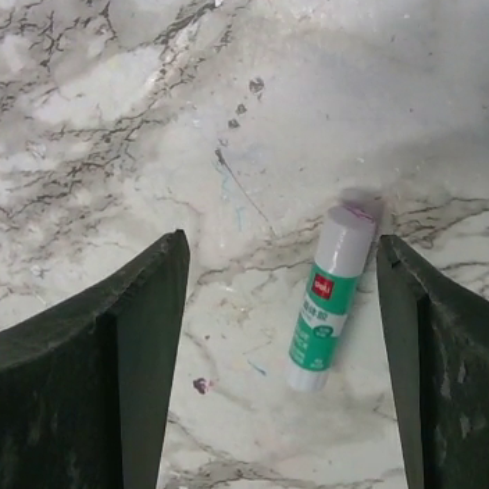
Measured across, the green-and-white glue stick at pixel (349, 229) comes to two centimetres.
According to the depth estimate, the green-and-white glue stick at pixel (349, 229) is twenty centimetres from the camera.
